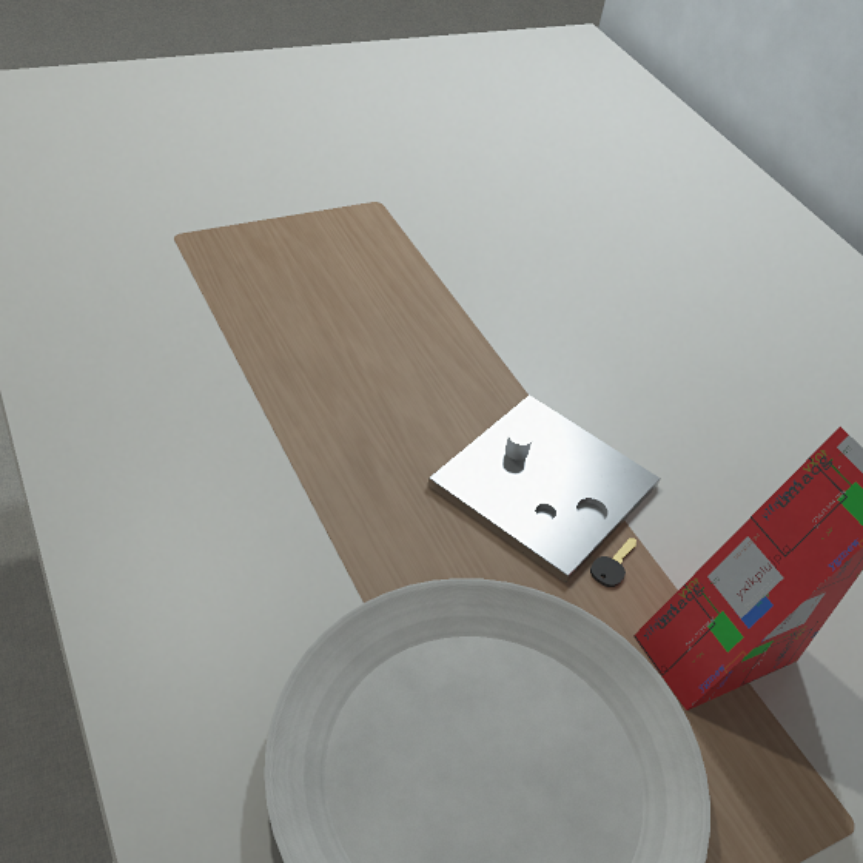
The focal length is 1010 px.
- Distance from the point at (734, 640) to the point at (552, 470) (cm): 19.7 cm
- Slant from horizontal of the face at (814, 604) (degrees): 90 deg
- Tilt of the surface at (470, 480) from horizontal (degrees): 0 deg
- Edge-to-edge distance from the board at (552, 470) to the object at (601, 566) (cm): 0.5 cm
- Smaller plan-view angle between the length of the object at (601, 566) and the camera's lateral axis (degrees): 52 deg
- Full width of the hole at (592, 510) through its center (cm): 2.4 cm
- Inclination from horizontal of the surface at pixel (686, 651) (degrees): 61 deg
